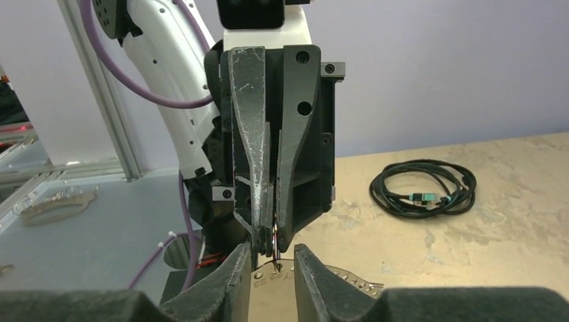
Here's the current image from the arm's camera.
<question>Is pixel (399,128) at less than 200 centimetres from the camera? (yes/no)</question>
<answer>yes</answer>
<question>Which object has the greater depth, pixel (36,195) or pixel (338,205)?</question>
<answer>pixel (36,195)</answer>
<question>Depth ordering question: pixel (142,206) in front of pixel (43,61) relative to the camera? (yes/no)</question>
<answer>yes</answer>
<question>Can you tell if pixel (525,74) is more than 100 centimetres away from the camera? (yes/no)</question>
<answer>no</answer>
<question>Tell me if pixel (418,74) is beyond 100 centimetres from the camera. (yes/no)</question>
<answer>no</answer>
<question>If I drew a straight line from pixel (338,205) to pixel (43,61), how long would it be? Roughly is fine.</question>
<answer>~77 centimetres</answer>
